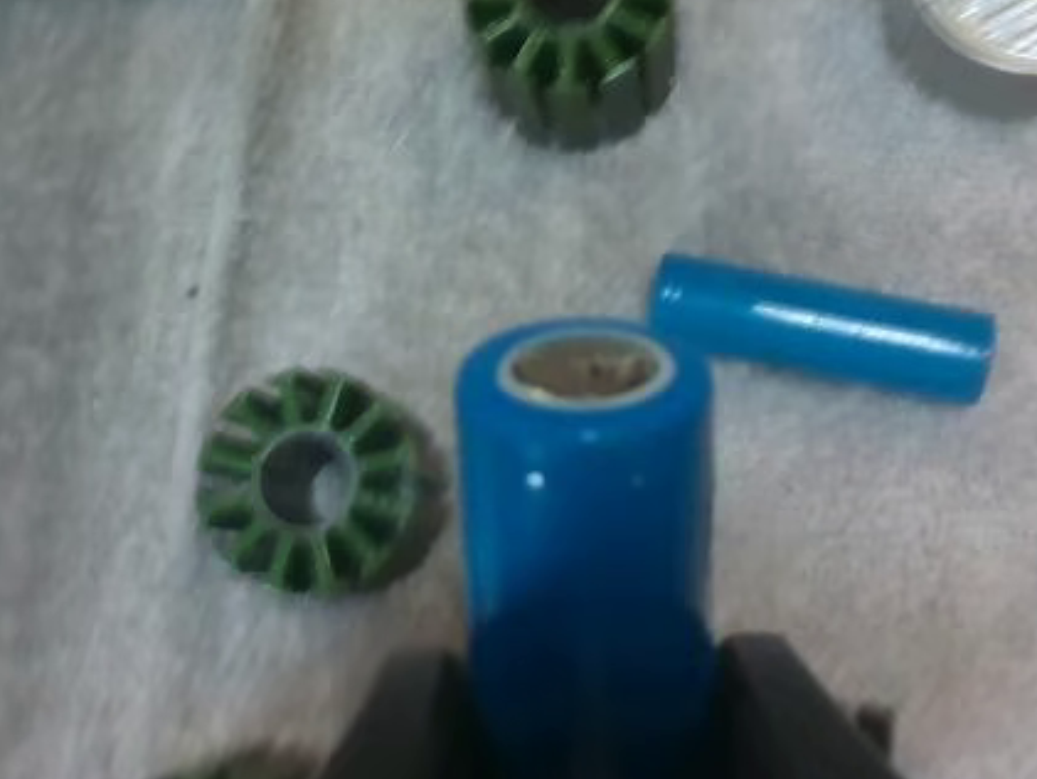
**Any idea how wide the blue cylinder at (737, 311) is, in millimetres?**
roughly 16 mm

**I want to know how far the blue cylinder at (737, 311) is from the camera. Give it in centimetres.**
roughly 27.4 cm

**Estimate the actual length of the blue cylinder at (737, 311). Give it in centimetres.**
roughly 6.1 cm

